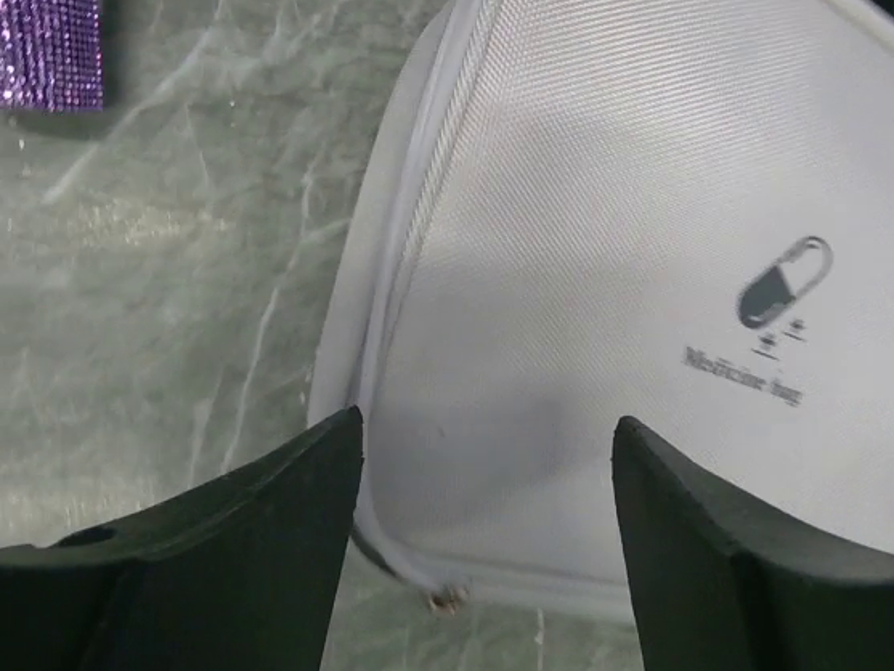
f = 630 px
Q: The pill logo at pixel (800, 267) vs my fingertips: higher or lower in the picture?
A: In the picture, the pill logo at pixel (800, 267) appears higher than the fingertips.
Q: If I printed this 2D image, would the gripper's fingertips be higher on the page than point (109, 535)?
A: Yes.
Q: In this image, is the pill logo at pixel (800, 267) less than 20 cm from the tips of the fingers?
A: yes
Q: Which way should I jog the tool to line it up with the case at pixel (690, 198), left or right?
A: Looks like right.
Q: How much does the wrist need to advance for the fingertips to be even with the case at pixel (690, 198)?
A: 3 in or so.
